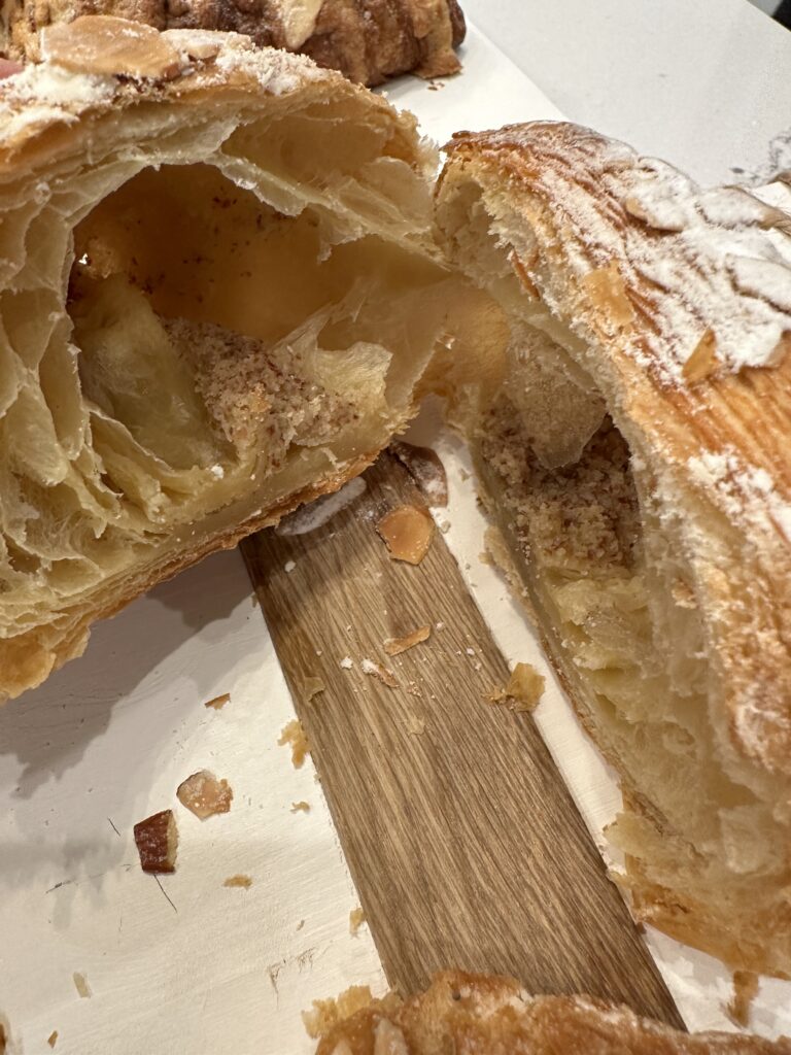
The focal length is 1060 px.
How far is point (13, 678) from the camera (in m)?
0.171
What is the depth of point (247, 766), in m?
0.189
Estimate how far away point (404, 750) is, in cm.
19.0
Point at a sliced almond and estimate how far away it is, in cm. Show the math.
Pixel: (110, 47)
Edges: (41, 37), (180, 59)
Size in the image = sqrt((180 - 41)**2 + (59 - 37)**2) = 141 px
True size ~ 1.9 cm
Distance = focal length * true size / size in the image = 1060 * 1.9 / 141 = 14.3 cm
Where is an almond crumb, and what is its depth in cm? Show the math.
Pixel: (158, 842)
Edges: (156, 874), (160, 812)
Size in the image = sqrt((160 - 156)**2 + (874 - 812)**2) = 62 px
True size ~ 1.0 cm
Distance = focal length * true size / size in the image = 1060 * 1.0 / 62 = 17.1 cm
